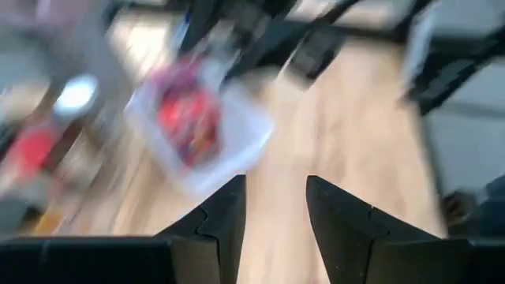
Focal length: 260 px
the red packet @ (x=188, y=122) left/right of gripper:
left
forward end effector travel left to the red packet @ (x=188, y=122):
0.235 m
